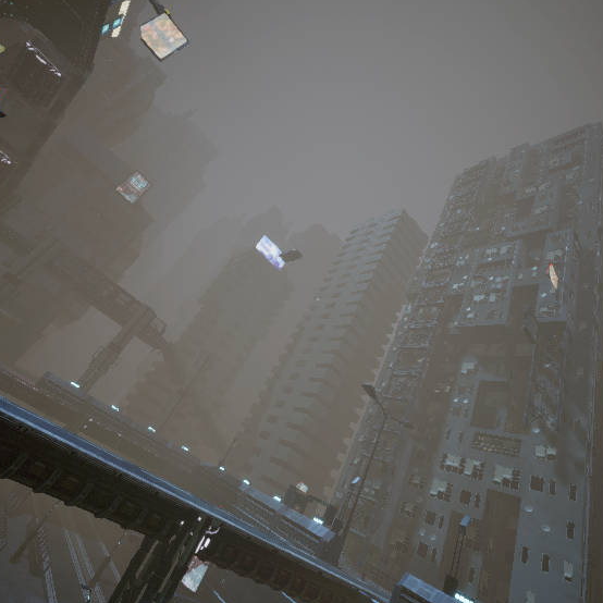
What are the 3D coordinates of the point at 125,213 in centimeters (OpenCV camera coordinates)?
(-3662, -1826, 7310)

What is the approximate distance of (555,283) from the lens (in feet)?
133

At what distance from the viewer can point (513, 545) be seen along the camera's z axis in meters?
33.6

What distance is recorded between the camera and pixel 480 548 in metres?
32.7

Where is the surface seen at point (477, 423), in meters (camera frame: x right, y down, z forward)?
(20.54, 14.30, 40.41)

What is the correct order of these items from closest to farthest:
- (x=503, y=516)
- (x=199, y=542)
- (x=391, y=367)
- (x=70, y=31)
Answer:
(x=199, y=542) < (x=70, y=31) < (x=503, y=516) < (x=391, y=367)

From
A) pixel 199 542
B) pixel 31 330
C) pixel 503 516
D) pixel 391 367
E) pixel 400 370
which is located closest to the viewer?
pixel 199 542

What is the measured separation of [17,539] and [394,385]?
45.9 m

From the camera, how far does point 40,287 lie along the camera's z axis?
196 feet

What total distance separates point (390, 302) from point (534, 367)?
137 feet

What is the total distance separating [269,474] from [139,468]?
41.0m

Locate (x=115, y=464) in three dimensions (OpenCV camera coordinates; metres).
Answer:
(-7.91, 6.97, 14.99)

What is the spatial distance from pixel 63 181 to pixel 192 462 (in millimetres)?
59286

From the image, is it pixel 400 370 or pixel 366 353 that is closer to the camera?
pixel 400 370

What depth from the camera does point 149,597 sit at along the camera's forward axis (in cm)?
1535

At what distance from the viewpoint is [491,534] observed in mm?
33582

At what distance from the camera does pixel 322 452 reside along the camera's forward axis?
196 feet

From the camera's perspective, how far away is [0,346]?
5814 cm

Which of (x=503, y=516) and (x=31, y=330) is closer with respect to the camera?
(x=503, y=516)

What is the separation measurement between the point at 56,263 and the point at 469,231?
68.5 metres

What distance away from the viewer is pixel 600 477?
33766 mm

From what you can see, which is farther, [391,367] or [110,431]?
[391,367]

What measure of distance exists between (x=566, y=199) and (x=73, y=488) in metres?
66.2
